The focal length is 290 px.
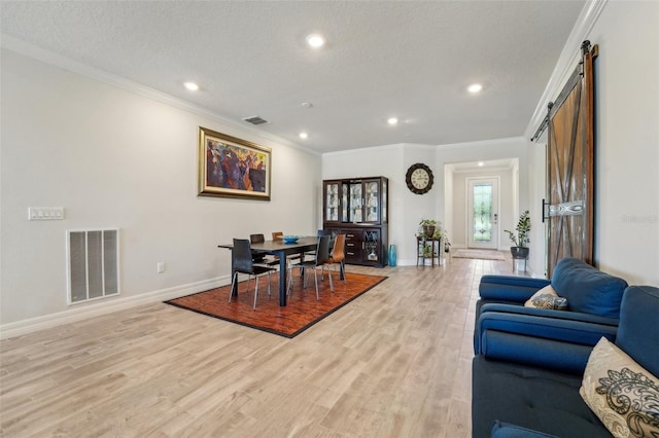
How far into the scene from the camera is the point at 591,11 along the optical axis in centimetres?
212

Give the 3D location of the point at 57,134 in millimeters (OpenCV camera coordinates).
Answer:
(-2707, -844, 2883)

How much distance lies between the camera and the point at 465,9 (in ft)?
7.22

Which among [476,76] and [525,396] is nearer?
[525,396]

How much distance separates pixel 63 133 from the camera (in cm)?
293

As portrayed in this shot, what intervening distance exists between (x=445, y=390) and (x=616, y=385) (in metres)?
1.04

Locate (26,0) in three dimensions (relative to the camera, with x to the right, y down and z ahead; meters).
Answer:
(-2.24, -1.62, 2.14)

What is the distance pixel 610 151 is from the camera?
6.39ft

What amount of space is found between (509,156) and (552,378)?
223 inches

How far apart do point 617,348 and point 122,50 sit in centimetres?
409

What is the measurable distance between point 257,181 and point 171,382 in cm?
376

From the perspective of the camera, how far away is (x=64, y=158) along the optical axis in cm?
294

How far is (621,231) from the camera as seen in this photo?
1817 mm

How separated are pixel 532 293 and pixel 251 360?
219cm

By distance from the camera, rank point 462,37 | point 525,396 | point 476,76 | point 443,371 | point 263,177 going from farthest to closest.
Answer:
point 263,177 → point 476,76 → point 462,37 → point 443,371 → point 525,396

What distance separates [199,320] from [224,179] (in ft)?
7.60

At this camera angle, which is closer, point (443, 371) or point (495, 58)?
point (443, 371)

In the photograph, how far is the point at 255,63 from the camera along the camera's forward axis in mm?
2996

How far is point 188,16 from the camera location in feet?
7.55

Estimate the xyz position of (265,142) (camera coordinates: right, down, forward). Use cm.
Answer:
(-121, -144, 545)

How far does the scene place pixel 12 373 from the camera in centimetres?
203

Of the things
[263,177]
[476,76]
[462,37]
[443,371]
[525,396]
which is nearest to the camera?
[525,396]

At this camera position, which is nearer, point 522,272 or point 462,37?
point 462,37
